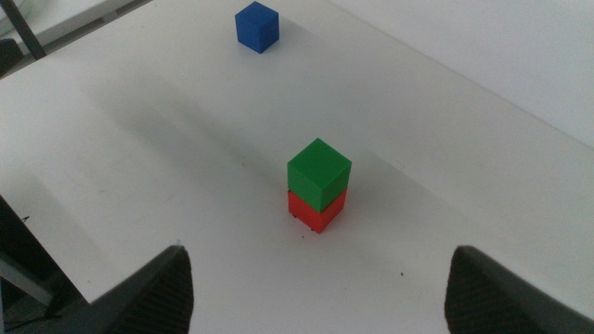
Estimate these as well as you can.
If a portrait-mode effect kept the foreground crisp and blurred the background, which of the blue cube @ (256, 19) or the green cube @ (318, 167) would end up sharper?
The green cube

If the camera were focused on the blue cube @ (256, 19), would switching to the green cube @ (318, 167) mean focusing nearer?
Yes

